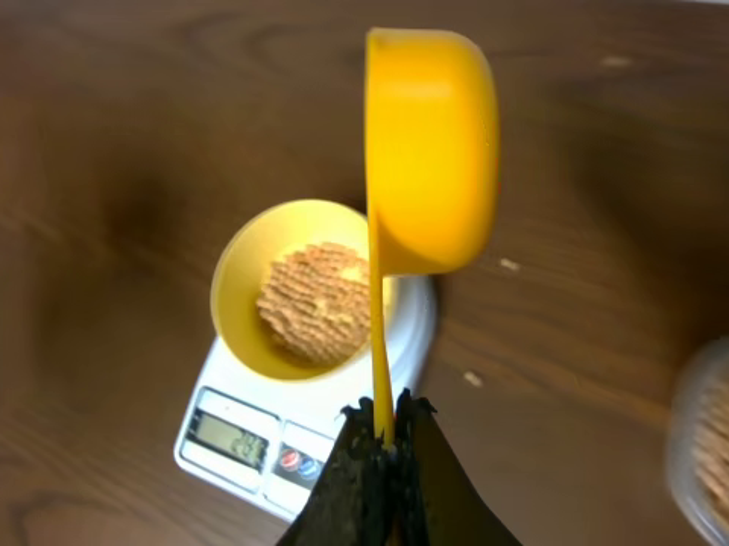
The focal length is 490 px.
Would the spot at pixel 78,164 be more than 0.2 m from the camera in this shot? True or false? true
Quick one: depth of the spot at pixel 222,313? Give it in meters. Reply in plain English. The spot at pixel 222,313 sits about 0.323 m away.
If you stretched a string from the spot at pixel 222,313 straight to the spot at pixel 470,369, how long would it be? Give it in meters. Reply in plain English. approx 0.177 m
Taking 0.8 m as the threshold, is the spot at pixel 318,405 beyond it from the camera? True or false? false
